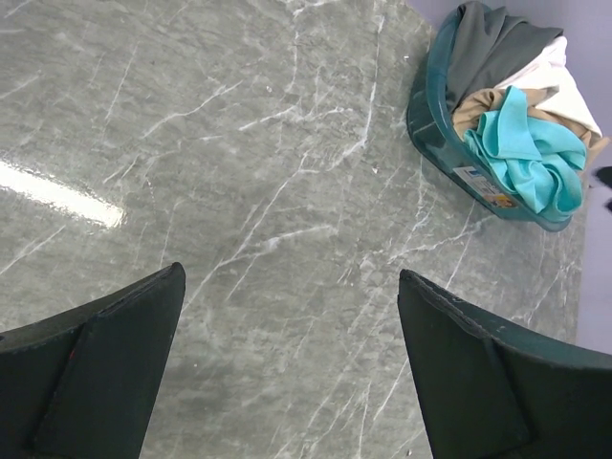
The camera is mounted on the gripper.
Checking: how far is pixel (606,296) from my camera right now (inches)? A rough figure will do. 30 in
How far into the scene is pixel (337,361), counting from the camera (inches)? A rough figure will do. 18 in
Depth of pixel (572,203) from the viewer (inches)? A rough figure will do. 19 in
Depth of pixel (435,407) from the viewer (inches)? A rough figure will do. 4 in
